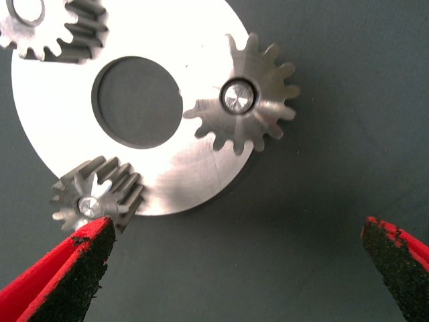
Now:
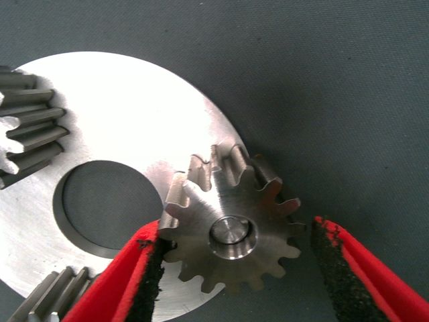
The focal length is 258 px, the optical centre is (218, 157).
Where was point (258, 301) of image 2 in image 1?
[262, 205]
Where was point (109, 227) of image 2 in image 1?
[135, 124]
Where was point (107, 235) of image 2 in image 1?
[133, 131]
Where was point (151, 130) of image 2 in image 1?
[174, 29]
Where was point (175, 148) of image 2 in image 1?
[195, 46]
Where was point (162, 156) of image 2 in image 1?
[183, 53]
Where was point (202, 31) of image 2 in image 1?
out of view
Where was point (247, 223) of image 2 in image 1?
[252, 90]
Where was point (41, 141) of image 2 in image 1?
[87, 24]
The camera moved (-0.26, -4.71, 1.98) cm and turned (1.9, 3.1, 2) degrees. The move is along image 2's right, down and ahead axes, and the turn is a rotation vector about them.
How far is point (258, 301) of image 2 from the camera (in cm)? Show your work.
Same point in image 1: (262, 205)
Lens distortion: small
With the camera's turn undone = (262, 205) rotated by (-1.9, -3.1, -2) degrees = (250, 212)
Shift in y = 212 - 301 = -89 px
Pixels from centre = 212 - 157 = 55 px
Depth = (focal length * move down - pixels from centre * move ahead) / shift = (258 * (-4.71) - 55 * 1.98) / (-89) = (-1215.18 - 108.9) / (-89) = -1324.08 / (-89) = 14.9 cm
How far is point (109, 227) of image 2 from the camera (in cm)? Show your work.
Same point in image 1: (135, 124)
Lens distortion: small
With the camera's turn undone = (135, 124) rotated by (-1.9, -3.1, -2) degrees = (119, 135)
Shift in y = 135 - 227 = -92 px
Pixels from centre = 135 - 157 = -22 px
Depth = (focal length * move down - pixels from centre * move ahead) / shift = (258 * (-4.71) - (-22) * 1.98) / (-92) = (-1215.18 - (-43.56)) / (-92) = -1171.62 / (-92) = 12.7 cm
